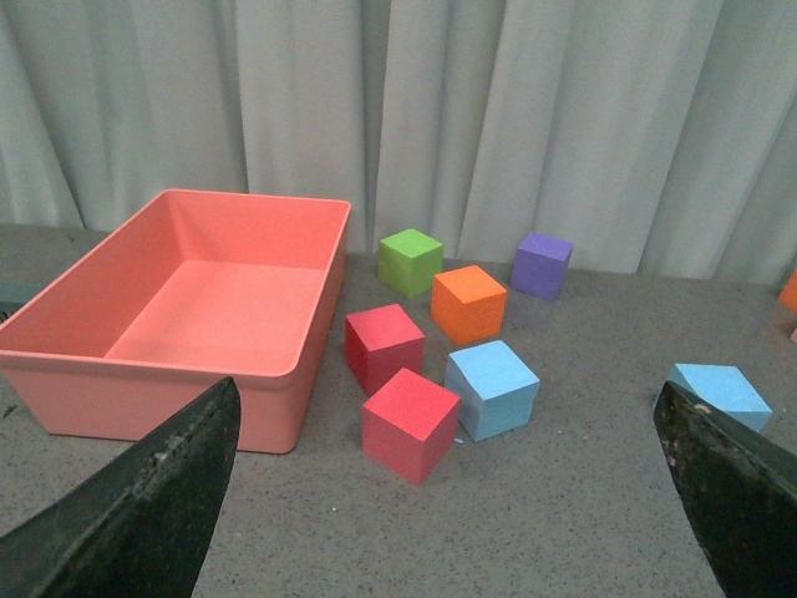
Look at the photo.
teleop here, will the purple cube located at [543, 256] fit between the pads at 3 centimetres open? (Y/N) N
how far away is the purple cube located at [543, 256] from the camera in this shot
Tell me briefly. Looking through the camera, the purple cube located at [543, 256] is about 63.2 centimetres away.
